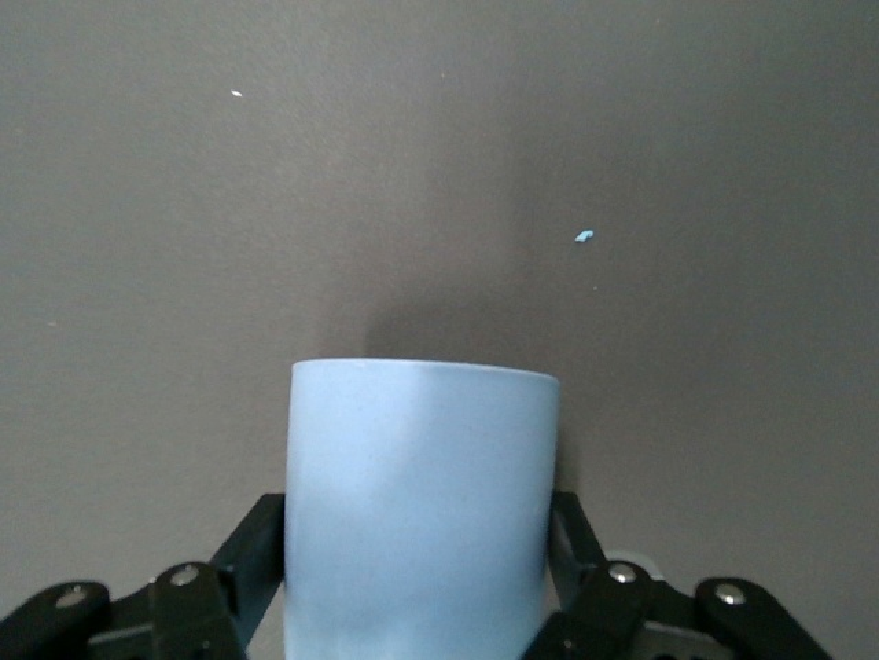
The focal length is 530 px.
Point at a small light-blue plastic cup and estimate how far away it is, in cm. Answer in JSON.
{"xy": [422, 461], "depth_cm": 12.0}
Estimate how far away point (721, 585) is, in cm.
10.3
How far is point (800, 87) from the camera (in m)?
0.22
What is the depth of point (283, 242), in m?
0.21
